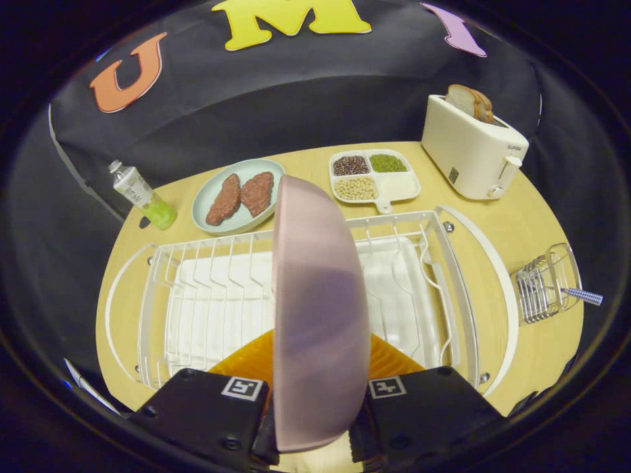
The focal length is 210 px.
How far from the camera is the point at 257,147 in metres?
0.520

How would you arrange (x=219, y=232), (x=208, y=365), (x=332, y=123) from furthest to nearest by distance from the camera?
(x=332, y=123)
(x=219, y=232)
(x=208, y=365)

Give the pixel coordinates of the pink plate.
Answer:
(318, 309)

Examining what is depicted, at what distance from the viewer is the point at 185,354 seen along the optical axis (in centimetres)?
22.8

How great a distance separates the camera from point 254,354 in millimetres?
93

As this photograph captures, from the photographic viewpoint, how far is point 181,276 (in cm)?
31.0

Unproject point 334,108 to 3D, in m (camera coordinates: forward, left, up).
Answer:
(0.430, -0.047, 0.366)

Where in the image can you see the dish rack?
(449, 276)

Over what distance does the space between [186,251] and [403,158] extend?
47.7 cm

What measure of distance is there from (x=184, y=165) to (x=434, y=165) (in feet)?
2.261

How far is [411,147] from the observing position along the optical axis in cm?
45.2

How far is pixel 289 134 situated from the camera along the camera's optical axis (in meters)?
0.494

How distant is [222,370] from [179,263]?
1.021 ft

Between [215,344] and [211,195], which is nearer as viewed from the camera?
[215,344]

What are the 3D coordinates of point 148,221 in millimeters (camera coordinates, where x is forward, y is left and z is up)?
(457, 470, 52)

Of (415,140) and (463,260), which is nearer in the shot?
(463,260)

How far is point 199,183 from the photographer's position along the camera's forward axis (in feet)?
1.689

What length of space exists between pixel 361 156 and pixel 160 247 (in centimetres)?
44.6

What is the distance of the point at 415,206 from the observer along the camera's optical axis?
335mm
